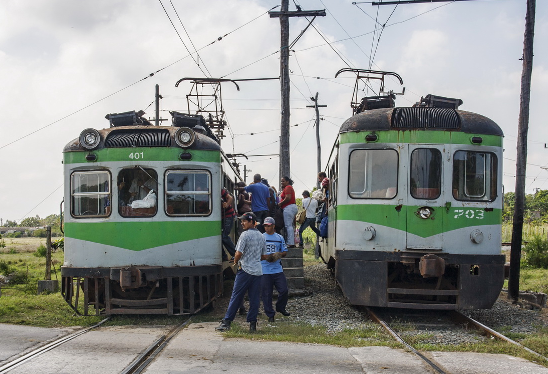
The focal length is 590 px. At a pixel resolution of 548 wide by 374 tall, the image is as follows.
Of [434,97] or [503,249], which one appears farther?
[503,249]

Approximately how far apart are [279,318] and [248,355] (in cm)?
334

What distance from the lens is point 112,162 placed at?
996cm

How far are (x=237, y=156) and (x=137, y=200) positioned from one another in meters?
17.1

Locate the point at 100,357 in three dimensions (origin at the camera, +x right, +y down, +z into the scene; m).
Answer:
(-1.94, 1.90, 6.64)

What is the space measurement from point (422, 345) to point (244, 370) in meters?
2.66

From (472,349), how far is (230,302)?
3315 millimetres

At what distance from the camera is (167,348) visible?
7.23 metres

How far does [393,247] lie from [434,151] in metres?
1.67

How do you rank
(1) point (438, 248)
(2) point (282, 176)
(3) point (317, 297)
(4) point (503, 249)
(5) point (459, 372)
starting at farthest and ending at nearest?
(4) point (503, 249) > (2) point (282, 176) > (3) point (317, 297) > (1) point (438, 248) > (5) point (459, 372)

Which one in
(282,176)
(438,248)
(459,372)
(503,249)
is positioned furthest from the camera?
(503,249)

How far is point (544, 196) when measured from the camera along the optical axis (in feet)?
223

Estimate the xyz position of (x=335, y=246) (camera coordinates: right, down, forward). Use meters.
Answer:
(1.04, 1.02, 10.08)

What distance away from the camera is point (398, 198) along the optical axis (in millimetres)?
9455

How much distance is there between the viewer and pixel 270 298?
9286mm

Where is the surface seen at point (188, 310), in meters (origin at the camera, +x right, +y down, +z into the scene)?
(-1.44, 2.07, 9.93)

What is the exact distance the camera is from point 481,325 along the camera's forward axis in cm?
869

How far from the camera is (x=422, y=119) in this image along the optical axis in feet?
31.7

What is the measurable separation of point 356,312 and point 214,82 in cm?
1064

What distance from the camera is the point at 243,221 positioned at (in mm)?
8593

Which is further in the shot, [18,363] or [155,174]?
[155,174]

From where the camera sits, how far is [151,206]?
32.6 ft

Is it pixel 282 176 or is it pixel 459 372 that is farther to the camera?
pixel 282 176
